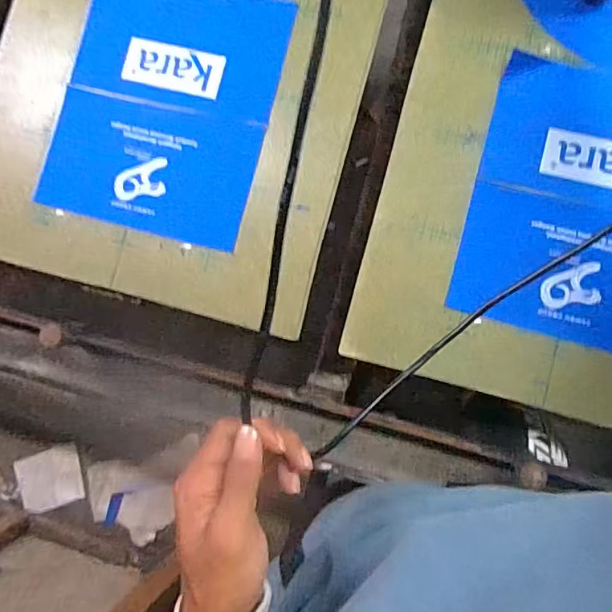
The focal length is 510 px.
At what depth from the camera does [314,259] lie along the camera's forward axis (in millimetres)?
580

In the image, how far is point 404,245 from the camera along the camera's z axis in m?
0.552

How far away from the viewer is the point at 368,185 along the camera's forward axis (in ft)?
2.155

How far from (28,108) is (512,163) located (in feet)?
1.891

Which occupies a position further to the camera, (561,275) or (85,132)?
(85,132)

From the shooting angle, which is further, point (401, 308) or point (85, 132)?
point (85, 132)

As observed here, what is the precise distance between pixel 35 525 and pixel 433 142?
147.2 cm

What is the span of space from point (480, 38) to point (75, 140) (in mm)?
488

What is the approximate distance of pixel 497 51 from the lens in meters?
0.522

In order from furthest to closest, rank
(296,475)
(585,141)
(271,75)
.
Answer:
(271,75) → (585,141) → (296,475)

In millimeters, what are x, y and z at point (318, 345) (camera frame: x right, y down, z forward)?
(23, 47, 665)

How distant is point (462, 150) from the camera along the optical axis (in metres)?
0.533

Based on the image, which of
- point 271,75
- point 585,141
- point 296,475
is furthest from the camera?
point 271,75

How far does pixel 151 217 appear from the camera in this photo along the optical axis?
0.622m

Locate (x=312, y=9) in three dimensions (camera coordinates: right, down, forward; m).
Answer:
(0.011, -0.344, 0.566)

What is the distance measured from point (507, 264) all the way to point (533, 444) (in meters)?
0.227

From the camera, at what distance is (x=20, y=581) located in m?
1.358

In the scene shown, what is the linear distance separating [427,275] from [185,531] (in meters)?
0.339

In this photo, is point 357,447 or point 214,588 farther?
point 357,447

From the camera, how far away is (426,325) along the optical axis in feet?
1.786

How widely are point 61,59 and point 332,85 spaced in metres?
0.338

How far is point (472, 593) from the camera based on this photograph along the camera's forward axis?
0.287 metres

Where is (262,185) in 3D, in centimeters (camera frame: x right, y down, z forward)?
(-4.4, -14.2, 58.7)
